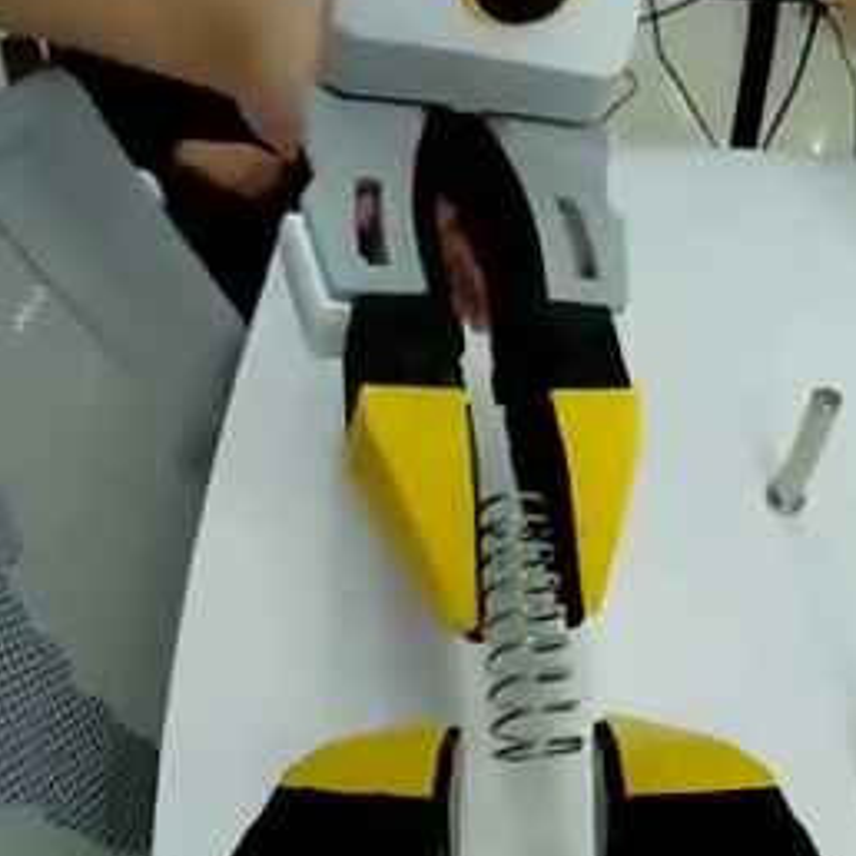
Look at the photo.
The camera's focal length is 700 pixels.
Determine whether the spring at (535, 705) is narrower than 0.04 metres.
Yep
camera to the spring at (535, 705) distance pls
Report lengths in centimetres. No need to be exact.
12 centimetres or so.
